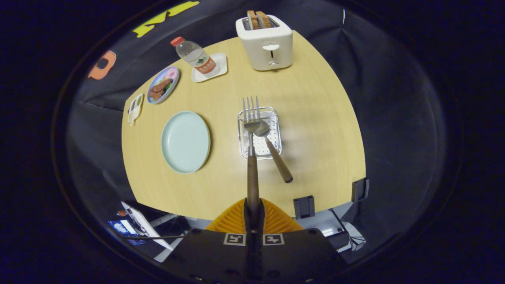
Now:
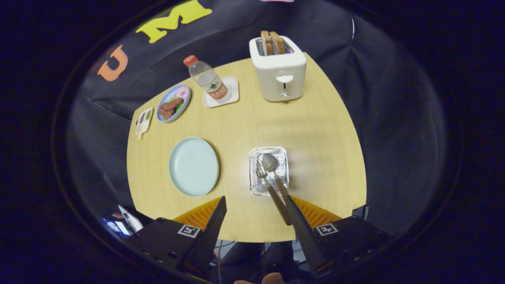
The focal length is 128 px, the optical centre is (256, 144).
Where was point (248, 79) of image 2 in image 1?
[236, 54]
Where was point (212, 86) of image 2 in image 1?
[199, 60]
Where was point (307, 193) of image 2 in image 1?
[302, 160]
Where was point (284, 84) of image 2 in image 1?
[271, 53]
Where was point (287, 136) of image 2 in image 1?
[278, 103]
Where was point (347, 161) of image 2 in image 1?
[342, 128]
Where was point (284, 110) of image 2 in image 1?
[274, 78]
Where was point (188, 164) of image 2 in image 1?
[180, 140]
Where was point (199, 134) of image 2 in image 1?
[189, 108]
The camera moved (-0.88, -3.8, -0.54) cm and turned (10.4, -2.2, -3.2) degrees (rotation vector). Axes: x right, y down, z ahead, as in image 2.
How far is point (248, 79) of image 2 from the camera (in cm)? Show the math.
In image 1: (236, 54)
Lens distortion: too large to triangulate
Depth: about 41.7 cm
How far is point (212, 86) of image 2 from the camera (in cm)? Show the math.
In image 1: (199, 60)
Lens distortion: too large to triangulate
Depth: about 29.9 cm
